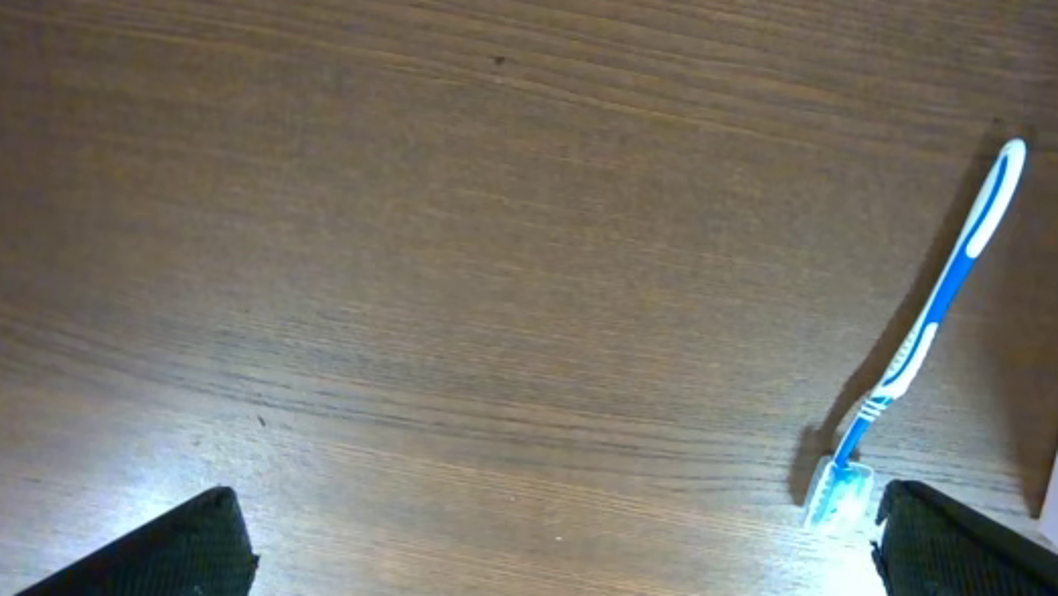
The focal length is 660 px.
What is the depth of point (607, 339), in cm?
29.9
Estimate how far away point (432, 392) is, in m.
0.311
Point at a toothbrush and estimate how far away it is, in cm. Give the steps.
Location: (842, 487)
Endpoints: (823, 527), (999, 151)
Apparent size = √((999 − 823)² + (527 − 151)²) = 415 px
Real size ≈ 18.3 cm
Depth = focal length × real size / apparent size = 660 × 18.3 / 415 = 29.1 cm
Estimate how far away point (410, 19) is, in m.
0.272
